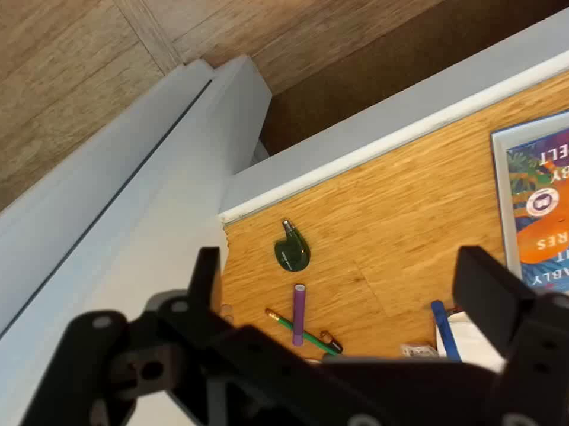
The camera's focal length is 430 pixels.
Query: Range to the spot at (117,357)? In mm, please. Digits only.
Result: 100
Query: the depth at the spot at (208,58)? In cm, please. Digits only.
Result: 125.4
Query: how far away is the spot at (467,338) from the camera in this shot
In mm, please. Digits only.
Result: 709
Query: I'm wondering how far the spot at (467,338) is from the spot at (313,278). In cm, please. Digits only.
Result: 26.4
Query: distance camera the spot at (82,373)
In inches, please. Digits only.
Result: 3.5
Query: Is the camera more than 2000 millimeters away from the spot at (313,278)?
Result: no
